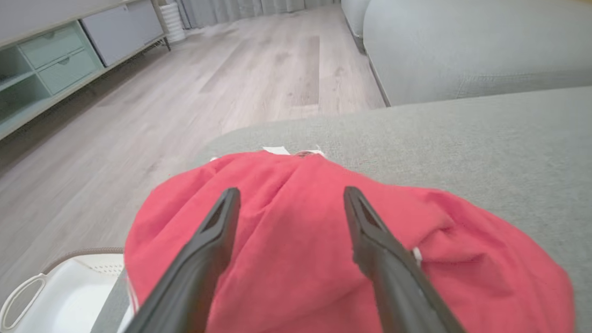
**Where in the image do you see the garment, and how far from the camera (in millimetres)?**
(296, 269), 112 mm

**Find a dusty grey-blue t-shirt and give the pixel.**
Dusty grey-blue t-shirt not found.

